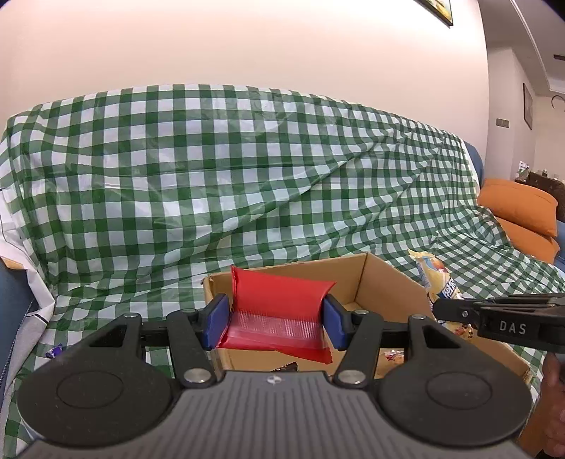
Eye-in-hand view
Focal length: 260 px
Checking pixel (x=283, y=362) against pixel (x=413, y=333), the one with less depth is pixel (x=413, y=333).
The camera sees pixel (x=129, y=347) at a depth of 67 mm.
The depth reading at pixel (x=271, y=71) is 668 mm.
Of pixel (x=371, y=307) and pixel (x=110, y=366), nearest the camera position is pixel (x=110, y=366).
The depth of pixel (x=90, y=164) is 408 mm.
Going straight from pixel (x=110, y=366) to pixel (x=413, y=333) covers 99 mm.
